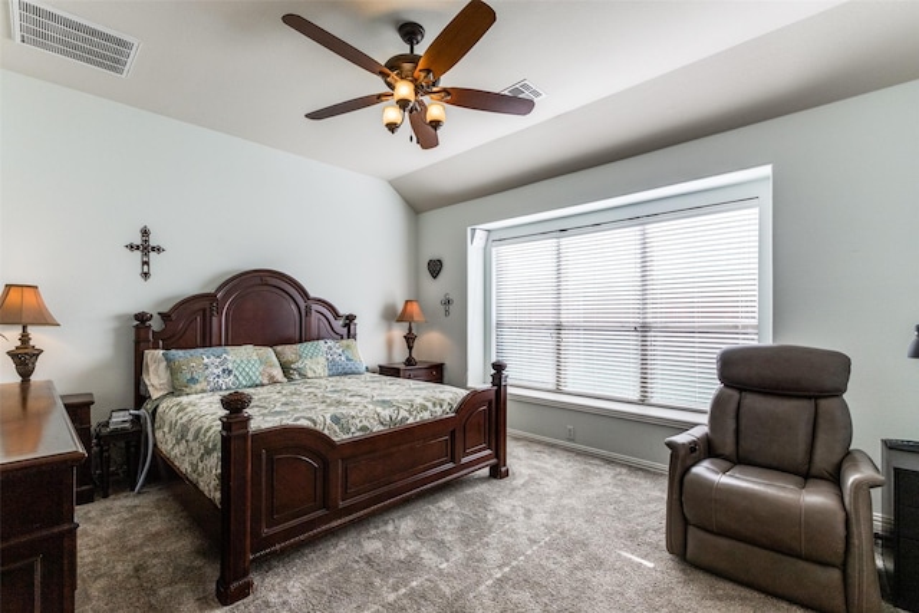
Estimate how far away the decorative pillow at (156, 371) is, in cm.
329.5
